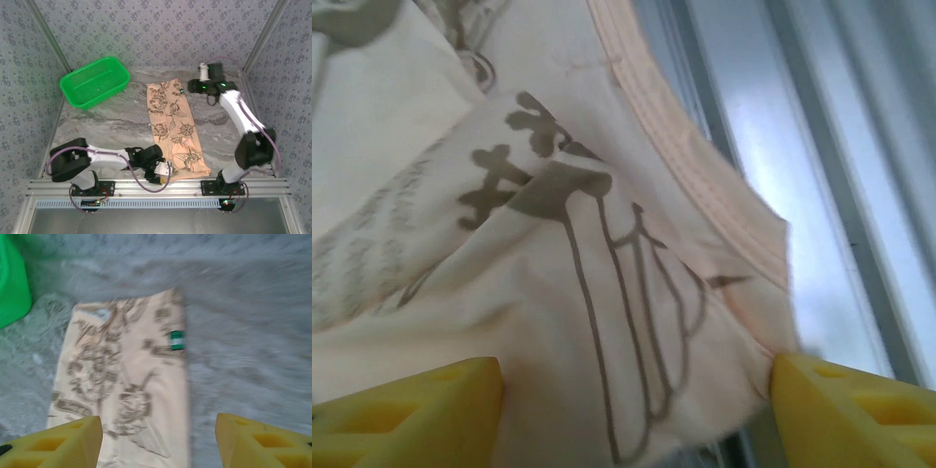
Work out how far left or right the stitched hem at 701,170 is from the claw.

It comes to 1.8 cm to the right.

What is the projected distance from the fingertips to the stitched hem at 701,170 along the approach direction?

Around 3.4 cm to go.

how far is the stitched hem at 701,170 off the gripper line vertically in the hand cam

Just 4.2 cm up.

